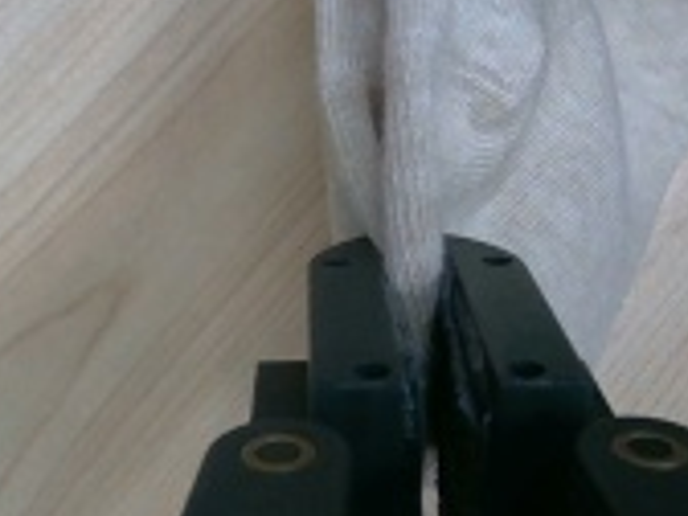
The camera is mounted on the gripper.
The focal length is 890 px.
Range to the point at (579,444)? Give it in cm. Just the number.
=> 7.5
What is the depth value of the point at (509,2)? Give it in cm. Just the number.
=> 11.0
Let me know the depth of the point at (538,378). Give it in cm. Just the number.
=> 7.9
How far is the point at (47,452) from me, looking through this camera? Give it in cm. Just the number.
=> 13.5
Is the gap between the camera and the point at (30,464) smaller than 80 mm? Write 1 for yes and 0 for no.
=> 0
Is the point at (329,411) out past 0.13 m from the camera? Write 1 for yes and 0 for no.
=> 0
